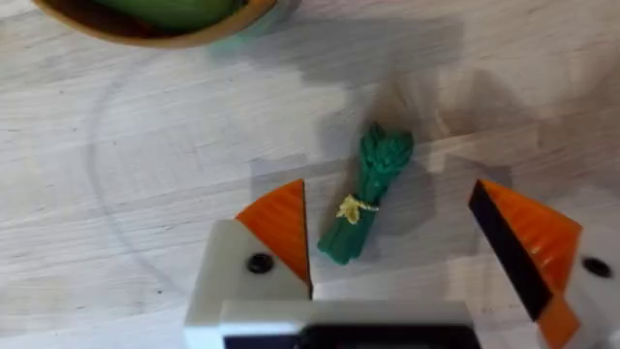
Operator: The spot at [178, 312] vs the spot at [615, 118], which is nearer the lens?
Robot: Pretty sure it's the spot at [615, 118].
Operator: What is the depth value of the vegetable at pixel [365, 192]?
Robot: About 0.230 m.
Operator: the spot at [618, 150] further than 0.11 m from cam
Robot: Yes
